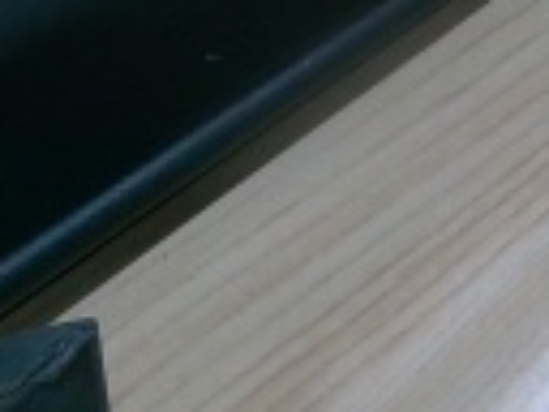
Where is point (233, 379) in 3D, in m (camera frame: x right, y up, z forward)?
(-0.008, -0.034, 0.187)

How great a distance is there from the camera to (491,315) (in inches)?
7.08

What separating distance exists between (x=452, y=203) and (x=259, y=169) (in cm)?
4.8

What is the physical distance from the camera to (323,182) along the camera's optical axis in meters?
0.218

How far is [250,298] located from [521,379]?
61 millimetres

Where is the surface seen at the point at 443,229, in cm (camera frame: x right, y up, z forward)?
(3.6, -0.5, 19.9)

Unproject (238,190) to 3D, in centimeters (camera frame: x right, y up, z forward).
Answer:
(-0.7, 0.3, 22.4)

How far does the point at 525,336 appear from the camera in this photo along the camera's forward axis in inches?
6.84

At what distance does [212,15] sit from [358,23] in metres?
0.040

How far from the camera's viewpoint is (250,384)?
185 mm

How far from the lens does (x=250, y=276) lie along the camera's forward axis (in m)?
0.204

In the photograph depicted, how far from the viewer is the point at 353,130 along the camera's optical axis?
0.227m

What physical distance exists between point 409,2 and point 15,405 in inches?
6.87

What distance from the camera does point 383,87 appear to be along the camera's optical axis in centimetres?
23.5

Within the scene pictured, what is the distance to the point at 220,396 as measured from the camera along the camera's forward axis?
7.27 inches

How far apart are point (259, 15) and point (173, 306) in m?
0.081

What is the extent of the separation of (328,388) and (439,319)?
1.02 inches

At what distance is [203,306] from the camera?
202 millimetres
